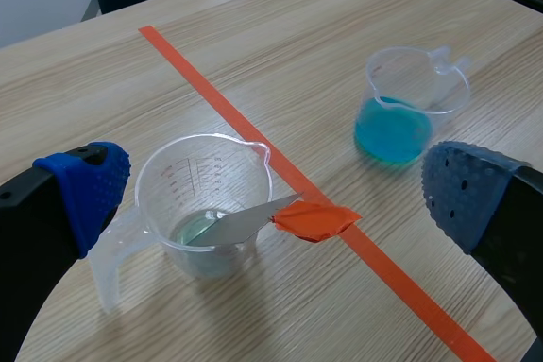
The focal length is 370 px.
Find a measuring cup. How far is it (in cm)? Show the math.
Location: (415, 90)
Endpoints: (402, 162), (423, 50)
Size in pixels = √((423 − 402)² + (162 − 50)²) = 114 px
True size ≈ 11.0 cm
Distance from the camera = focal length × true size / size in pixels = 370 × 11.0 / 114 = 35.7 cm
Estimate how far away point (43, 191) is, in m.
0.080
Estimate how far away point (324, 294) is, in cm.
28.9
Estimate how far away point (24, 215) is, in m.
0.075
